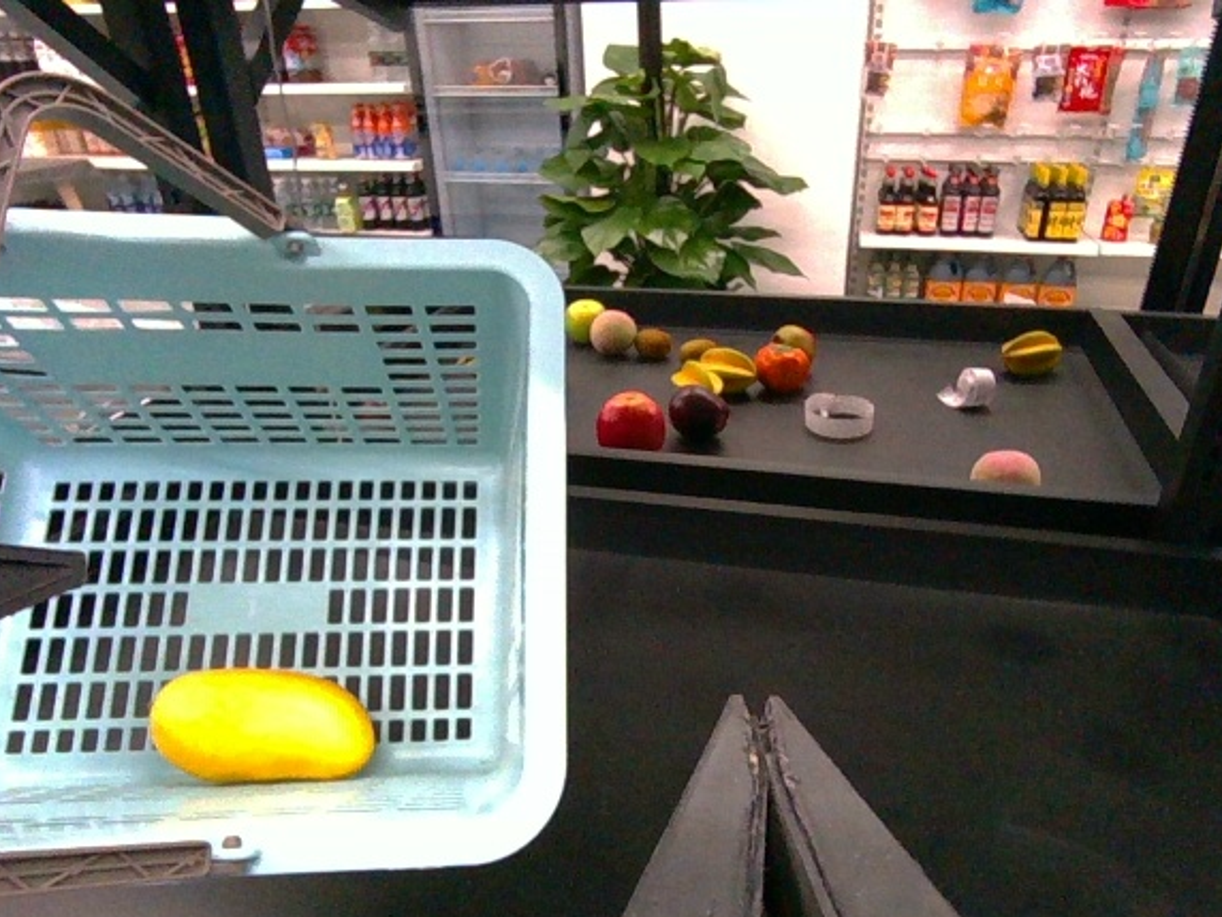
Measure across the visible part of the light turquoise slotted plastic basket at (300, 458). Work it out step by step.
Real size ≈ 26.5 cm
Edges: (272, 240), (272, 873)
Size in pixels = 873 - 240 = 633 px
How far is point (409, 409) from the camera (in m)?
0.498
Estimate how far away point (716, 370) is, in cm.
128.8
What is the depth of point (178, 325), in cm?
41.9
